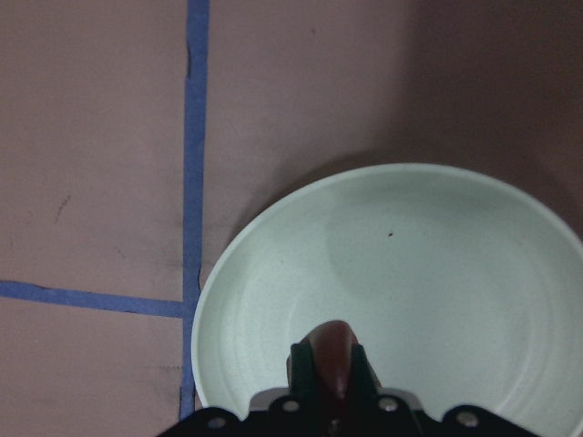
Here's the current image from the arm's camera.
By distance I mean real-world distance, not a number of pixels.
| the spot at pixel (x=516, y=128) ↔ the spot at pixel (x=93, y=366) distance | 26.2 cm |
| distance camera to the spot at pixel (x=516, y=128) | 19.1 cm |
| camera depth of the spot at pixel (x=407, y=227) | 20.6 cm |
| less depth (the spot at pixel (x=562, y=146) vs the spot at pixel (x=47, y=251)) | the spot at pixel (x=562, y=146) |
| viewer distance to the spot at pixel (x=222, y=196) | 21.1 cm |
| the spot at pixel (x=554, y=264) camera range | 19.4 cm |
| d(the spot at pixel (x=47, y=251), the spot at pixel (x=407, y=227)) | 19.1 cm |
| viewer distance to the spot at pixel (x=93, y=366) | 24.9 cm |
